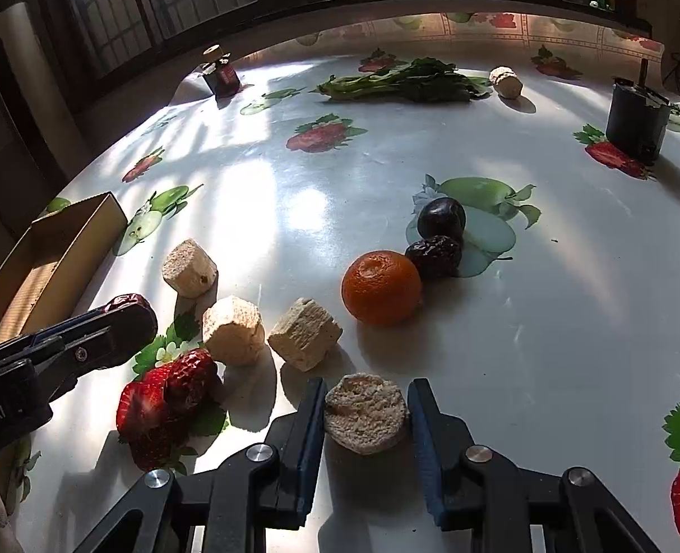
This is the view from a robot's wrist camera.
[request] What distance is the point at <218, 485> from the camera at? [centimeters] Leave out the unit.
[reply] 6.4
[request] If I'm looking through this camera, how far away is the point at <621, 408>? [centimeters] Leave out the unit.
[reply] 9.5
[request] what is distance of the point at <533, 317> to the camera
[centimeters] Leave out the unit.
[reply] 13.4
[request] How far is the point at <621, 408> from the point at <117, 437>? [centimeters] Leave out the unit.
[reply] 23.4
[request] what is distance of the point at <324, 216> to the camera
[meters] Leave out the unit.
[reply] 0.211
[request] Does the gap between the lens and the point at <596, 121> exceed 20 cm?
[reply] yes
